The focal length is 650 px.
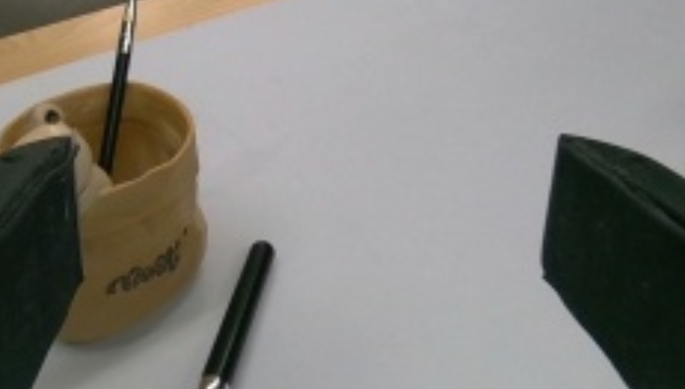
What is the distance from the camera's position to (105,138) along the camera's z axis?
0.25 meters

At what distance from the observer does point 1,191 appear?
0.07 m

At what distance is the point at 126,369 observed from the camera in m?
0.25

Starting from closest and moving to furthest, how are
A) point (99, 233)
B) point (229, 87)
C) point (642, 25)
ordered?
point (99, 233), point (229, 87), point (642, 25)

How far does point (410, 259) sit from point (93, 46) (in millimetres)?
295

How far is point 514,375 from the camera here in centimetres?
27.2

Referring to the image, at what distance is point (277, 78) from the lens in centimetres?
40.9

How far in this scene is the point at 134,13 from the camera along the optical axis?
259 millimetres

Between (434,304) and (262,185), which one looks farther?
(262,185)

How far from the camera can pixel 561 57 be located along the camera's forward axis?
457 millimetres

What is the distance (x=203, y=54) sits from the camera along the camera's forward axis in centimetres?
42.1

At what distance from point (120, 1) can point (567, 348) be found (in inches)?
66.67

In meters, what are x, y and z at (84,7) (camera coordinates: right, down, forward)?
(-0.708, -0.512, 1.654)

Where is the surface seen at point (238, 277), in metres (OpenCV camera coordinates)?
(-0.047, 0.037, 0.290)

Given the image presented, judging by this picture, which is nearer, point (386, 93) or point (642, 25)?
point (386, 93)

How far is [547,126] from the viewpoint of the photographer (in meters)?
0.40

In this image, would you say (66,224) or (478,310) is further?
(478,310)

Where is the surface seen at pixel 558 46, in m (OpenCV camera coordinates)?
(0.150, -0.105, 0.470)

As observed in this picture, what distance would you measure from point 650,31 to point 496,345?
1.059 feet

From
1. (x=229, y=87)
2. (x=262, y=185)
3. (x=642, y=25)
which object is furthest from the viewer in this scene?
(x=642, y=25)

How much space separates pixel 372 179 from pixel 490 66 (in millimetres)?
147

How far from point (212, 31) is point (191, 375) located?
0.27 m

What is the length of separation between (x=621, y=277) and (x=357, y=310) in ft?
0.66
